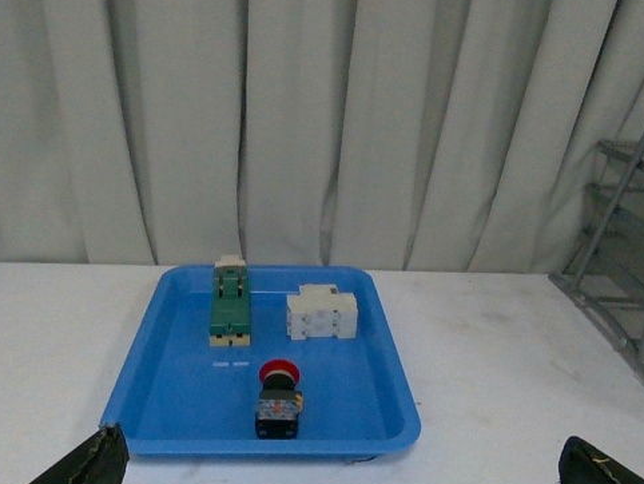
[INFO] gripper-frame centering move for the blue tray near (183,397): left 10.5 centimetres, down 25.1 centimetres
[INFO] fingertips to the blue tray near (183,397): 42.5 centimetres
